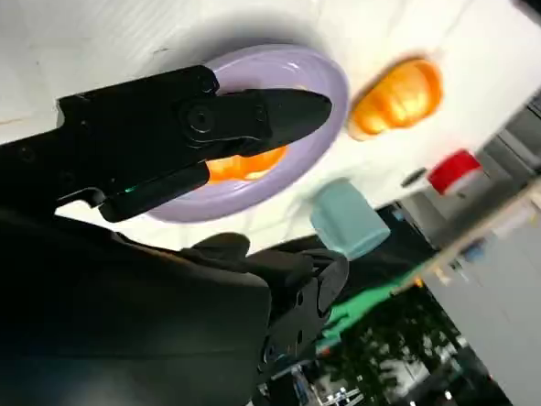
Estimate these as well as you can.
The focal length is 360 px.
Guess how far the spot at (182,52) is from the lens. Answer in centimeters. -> about 22.1 cm
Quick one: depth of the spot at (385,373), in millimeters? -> about 3974 mm
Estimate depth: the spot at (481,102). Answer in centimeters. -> about 53.4 cm
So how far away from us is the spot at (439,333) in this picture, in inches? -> about 147.8 in
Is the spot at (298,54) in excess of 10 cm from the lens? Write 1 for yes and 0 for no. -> 1
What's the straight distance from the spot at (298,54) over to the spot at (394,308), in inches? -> about 164.2 in
